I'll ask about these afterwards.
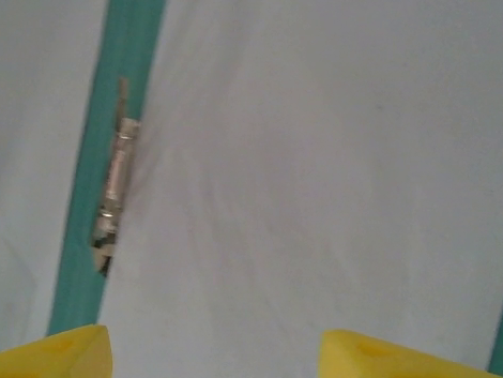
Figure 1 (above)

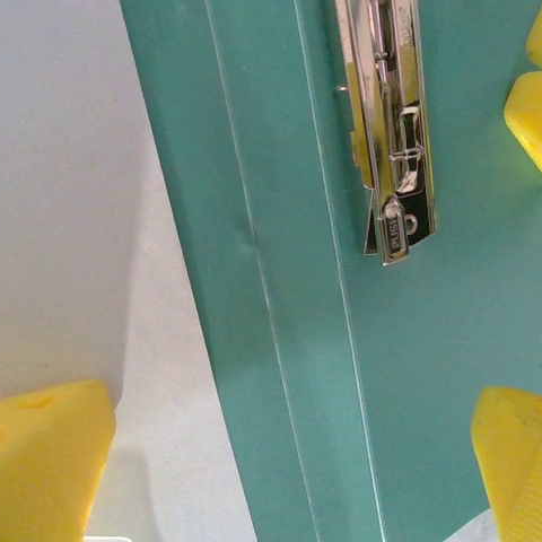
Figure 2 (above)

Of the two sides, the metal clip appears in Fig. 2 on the right.
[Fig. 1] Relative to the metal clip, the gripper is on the right.
